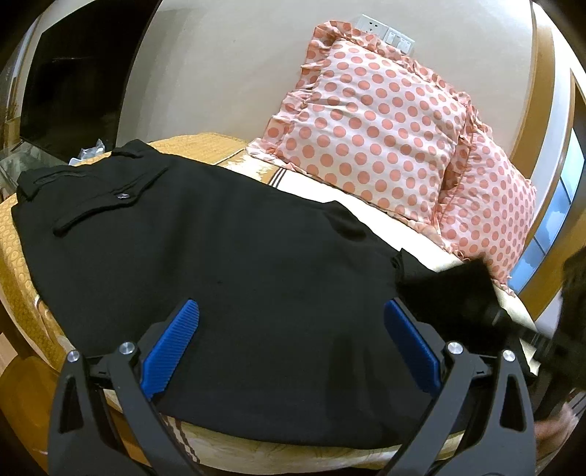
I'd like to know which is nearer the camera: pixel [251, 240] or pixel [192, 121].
pixel [251, 240]

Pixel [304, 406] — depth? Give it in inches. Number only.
3.3

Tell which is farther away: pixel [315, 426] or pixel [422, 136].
pixel [422, 136]

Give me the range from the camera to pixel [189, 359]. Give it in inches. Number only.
3.4

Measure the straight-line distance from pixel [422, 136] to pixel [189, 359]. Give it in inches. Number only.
22.5

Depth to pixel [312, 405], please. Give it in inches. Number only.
3.4

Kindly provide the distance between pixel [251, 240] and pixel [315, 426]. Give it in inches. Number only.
5.5

